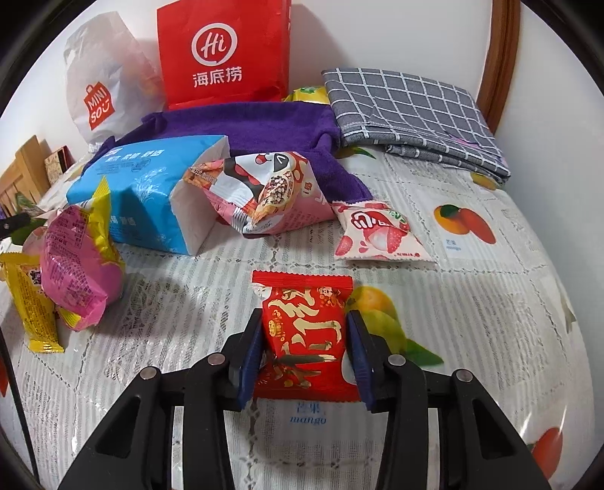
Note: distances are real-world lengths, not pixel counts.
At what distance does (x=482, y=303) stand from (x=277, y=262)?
0.156 meters

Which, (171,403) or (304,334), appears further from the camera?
(304,334)

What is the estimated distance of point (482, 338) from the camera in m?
0.118

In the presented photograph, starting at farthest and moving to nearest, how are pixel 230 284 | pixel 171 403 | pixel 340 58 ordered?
pixel 340 58, pixel 230 284, pixel 171 403

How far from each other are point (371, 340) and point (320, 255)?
0.083 meters

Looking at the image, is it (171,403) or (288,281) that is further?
(288,281)

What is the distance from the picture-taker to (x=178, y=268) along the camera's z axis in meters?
0.146

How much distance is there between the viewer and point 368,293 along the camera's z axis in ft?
0.463

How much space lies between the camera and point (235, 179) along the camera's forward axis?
131 millimetres

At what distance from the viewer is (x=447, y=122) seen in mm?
318

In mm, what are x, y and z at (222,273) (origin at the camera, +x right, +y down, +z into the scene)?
(-55, 11, 146)

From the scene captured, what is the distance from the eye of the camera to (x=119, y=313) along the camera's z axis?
11.8cm

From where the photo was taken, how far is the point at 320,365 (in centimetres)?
9.2

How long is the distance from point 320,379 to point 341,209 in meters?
0.120

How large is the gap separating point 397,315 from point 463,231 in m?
0.126

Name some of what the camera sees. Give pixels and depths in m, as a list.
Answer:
- blue tissue pack [143,196]: 0.117 m
- red snack packet [305,335]: 0.097 m

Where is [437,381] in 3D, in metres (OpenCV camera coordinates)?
(0.047, 0.045, 0.066)

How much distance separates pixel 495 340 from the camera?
11.6cm
